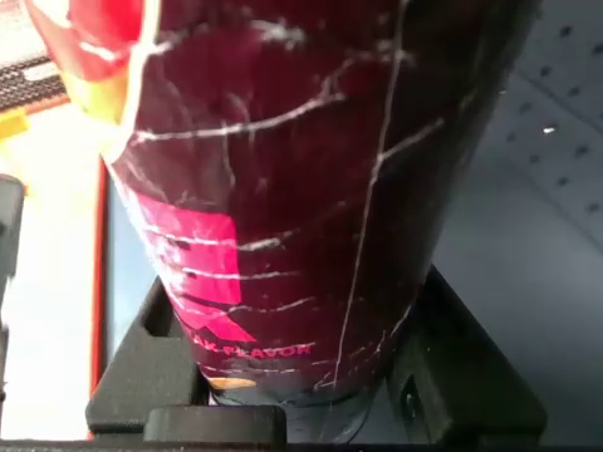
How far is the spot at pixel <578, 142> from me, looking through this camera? about 9.8 in
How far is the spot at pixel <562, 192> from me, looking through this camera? about 10.5 in
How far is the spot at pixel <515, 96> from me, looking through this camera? about 11.1 in
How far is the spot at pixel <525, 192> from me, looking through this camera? about 11.3 in
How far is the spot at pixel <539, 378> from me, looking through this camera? about 8.7 in
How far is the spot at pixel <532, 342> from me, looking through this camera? about 9.2 in
